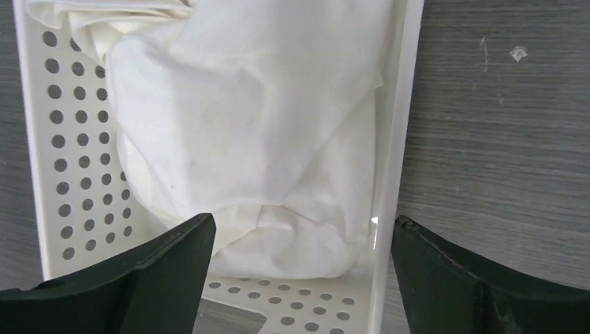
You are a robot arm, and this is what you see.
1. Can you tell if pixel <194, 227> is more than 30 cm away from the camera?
Nope.
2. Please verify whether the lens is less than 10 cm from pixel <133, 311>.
Yep.
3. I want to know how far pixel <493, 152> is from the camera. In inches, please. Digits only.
7.6
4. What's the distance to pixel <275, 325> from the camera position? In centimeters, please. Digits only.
19.2
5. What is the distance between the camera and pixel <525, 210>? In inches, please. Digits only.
7.6
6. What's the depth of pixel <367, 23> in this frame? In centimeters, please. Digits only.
16.8
